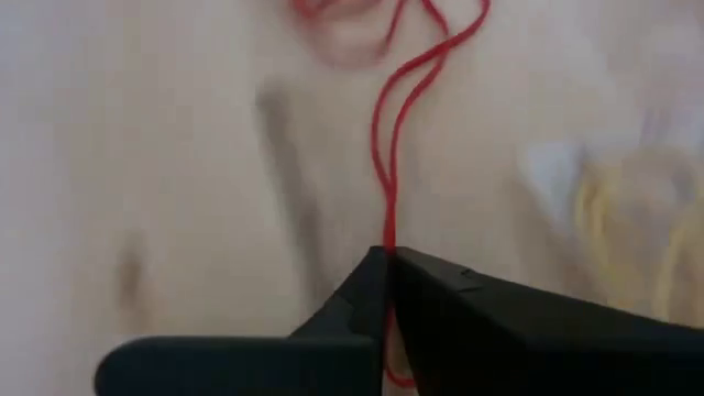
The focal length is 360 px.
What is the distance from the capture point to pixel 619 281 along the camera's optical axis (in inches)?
4.30

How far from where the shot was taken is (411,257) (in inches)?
3.52

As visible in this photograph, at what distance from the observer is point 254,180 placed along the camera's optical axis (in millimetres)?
116

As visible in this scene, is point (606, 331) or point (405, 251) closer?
point (606, 331)

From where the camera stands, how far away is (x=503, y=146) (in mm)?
121

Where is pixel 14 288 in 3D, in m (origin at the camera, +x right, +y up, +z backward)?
(-0.102, -0.026, -0.106)

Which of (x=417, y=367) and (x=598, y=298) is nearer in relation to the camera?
(x=417, y=367)

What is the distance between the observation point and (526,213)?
115mm

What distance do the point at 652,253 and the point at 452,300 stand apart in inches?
3.62

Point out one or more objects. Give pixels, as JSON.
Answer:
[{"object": "red rubber band", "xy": [387, 165]}]

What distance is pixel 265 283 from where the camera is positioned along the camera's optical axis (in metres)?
0.108

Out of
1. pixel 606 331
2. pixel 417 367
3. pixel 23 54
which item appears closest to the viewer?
pixel 606 331

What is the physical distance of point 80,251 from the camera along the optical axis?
109 mm

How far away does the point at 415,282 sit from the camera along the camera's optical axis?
80mm

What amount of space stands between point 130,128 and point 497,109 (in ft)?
0.418

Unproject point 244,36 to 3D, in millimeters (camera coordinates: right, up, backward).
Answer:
(-41, 61, -132)

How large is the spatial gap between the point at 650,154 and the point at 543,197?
0.042 m

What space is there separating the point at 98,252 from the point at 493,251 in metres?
0.123
